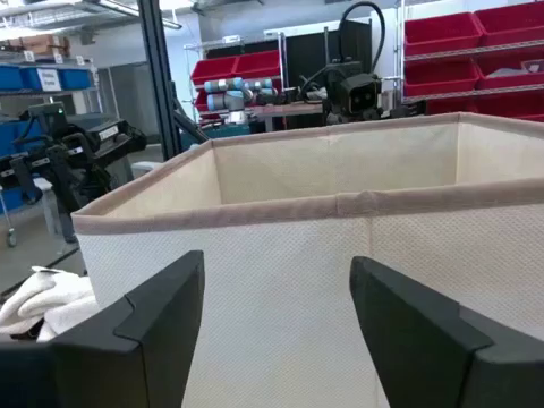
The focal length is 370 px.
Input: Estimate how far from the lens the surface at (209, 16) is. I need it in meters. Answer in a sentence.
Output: From the look of it, the surface at (209, 16) is 4.74m from the camera.
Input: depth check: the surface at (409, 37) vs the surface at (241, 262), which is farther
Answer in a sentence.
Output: From the camera's viewpoint, the farther of the surface at (409, 37) and the surface at (241, 262) is the surface at (409, 37).
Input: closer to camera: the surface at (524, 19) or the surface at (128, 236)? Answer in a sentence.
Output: When the surface at (524, 19) and the surface at (128, 236) are compared by distance to the camera, the closer is the surface at (128, 236).
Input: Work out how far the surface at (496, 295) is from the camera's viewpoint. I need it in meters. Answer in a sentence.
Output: The range from the camera to the surface at (496, 295) is 0.17m.
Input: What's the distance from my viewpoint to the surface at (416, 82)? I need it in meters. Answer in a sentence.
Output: Measured from the camera, the surface at (416, 82) is 3.31m away.
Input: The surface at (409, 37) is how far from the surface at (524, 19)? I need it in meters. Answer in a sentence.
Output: The distance from the surface at (524, 19) to the surface at (409, 37) is 0.88m.
